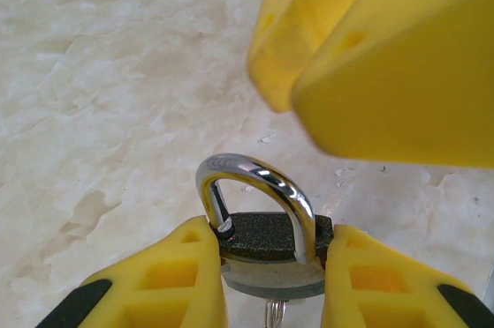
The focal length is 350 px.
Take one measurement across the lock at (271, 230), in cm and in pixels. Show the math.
Actual size ≈ 4.0 cm
Edge pixels: (251, 158), (291, 298)
Size in the image = √((291 − 251)² + (298 − 158)²) = 146 px
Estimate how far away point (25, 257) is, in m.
0.25
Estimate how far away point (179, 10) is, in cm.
41.8
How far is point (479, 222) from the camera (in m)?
0.30
